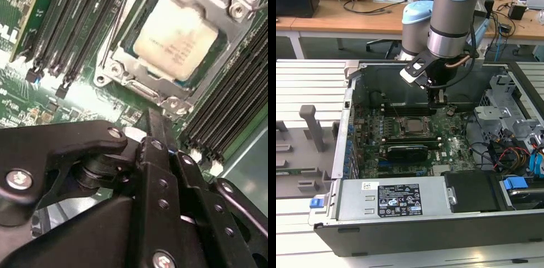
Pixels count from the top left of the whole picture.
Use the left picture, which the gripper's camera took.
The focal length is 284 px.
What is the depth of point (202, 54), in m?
0.183
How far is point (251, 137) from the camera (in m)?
0.219
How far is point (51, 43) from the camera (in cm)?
18.2
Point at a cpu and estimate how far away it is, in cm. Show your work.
Location: (176, 36)
Edges: (156, 69), (193, 9)
Size in the image = sqrt((193 - 156)**2 + (69 - 9)**2) = 70 px
Actual size ~ 4.2 cm
Distance from the camera = focal length * actual size / size in the image = 284 * 4.2 / 70 = 17.0 cm
